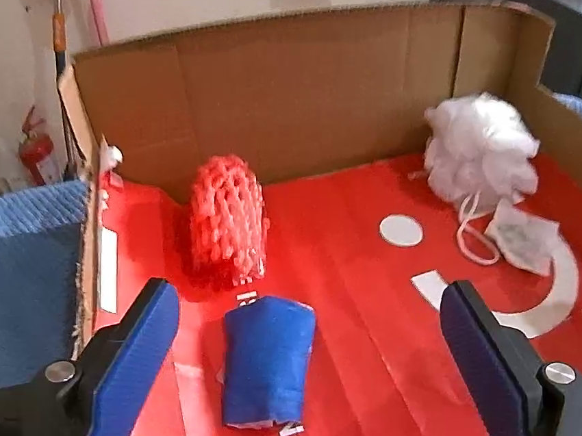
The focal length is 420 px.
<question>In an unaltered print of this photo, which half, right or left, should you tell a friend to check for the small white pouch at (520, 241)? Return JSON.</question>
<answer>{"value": "right"}</answer>
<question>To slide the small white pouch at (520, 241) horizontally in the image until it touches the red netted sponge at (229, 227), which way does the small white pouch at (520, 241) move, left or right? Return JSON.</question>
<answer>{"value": "left"}</answer>
